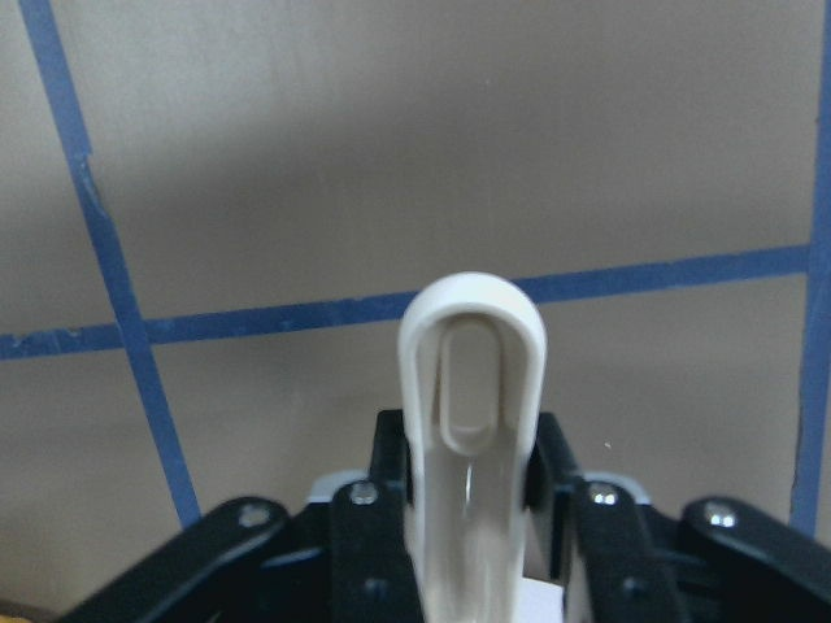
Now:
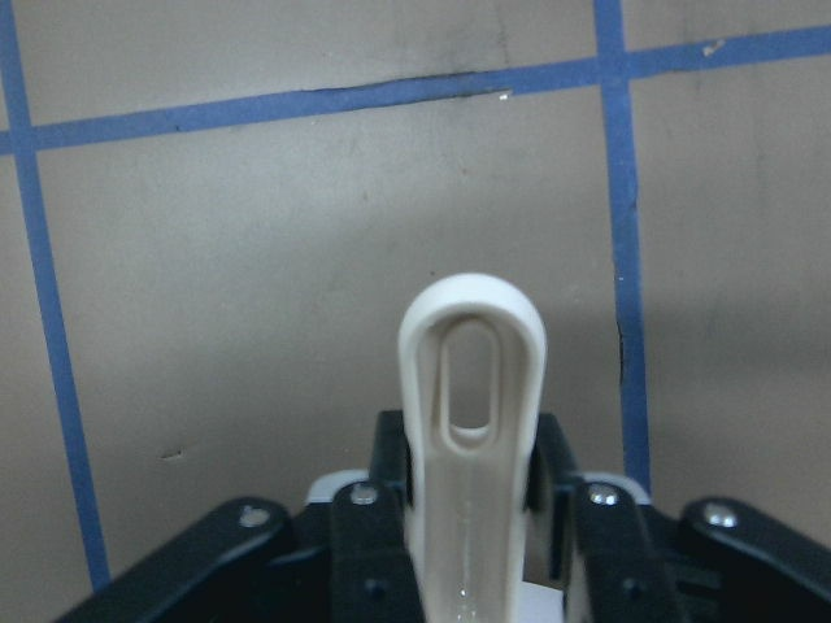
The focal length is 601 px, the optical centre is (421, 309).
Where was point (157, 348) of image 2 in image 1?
out of view
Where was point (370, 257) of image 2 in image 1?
out of view
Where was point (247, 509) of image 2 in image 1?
on the gripper
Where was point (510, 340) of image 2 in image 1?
moved
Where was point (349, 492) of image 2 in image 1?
on the gripper
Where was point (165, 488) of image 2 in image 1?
out of view
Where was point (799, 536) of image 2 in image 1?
on the gripper
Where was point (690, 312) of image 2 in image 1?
out of view
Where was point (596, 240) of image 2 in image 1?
out of view
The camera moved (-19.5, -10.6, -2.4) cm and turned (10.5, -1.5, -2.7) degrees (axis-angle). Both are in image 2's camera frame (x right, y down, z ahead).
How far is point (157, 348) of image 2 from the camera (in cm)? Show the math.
Match in image 1: out of view, so can't triangulate
Estimated depth ≈ 24.8 cm
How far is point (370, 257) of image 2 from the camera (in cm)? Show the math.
Match in image 1: out of view, so can't triangulate
Estimated depth ≈ 23.4 cm
